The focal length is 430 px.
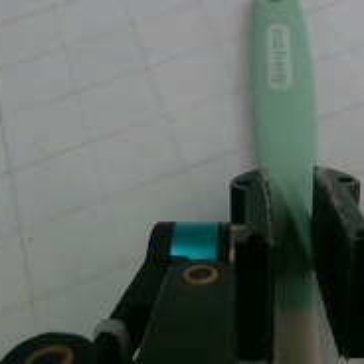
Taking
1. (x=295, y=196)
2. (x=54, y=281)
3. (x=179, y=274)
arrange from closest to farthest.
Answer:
(x=179, y=274)
(x=295, y=196)
(x=54, y=281)

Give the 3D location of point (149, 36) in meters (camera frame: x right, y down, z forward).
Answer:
(-0.010, -0.048, 0.146)

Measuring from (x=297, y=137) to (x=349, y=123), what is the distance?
0.026 metres

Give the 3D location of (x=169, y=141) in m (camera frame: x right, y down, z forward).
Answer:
(-0.003, -0.012, 0.128)

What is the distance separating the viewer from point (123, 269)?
11.5cm

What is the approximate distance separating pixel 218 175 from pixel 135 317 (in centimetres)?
6.0

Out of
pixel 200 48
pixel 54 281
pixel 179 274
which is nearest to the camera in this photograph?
pixel 179 274

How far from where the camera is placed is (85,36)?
0.495 feet

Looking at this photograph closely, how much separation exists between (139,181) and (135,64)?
0.042m

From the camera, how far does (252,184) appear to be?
8.6cm

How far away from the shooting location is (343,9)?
5.37 inches

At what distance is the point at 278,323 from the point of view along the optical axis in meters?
0.086

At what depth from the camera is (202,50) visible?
0.140 meters

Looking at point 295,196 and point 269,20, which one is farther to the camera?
point 269,20

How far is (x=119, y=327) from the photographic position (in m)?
0.064

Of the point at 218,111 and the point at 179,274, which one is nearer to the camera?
the point at 179,274

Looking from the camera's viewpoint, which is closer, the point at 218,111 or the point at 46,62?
the point at 218,111

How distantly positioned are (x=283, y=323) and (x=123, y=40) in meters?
0.106

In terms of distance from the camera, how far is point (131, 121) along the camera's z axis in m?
0.133

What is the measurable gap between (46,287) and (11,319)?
0.037 ft

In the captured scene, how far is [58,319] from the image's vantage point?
11.3 centimetres

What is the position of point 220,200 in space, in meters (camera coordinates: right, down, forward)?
(0.011, 0.005, 0.117)

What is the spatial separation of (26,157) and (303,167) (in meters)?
0.082
